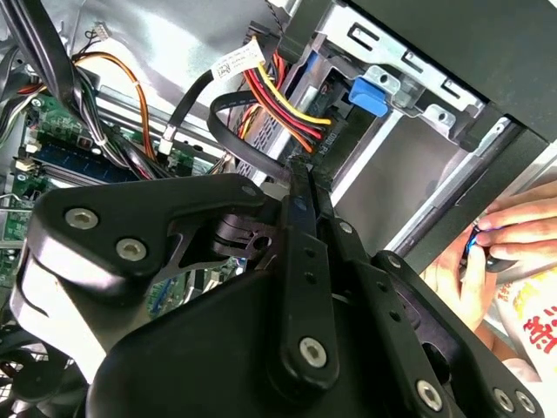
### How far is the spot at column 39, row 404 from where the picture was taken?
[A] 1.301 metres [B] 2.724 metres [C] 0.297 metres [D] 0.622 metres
C

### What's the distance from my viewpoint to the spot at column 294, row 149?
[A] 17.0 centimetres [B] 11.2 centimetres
A

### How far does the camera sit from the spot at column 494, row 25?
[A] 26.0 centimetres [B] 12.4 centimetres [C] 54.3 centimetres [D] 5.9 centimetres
B

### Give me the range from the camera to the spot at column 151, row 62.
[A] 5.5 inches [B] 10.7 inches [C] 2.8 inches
B

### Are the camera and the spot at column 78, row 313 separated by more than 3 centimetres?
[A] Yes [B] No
A

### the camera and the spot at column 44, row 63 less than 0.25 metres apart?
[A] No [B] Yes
B

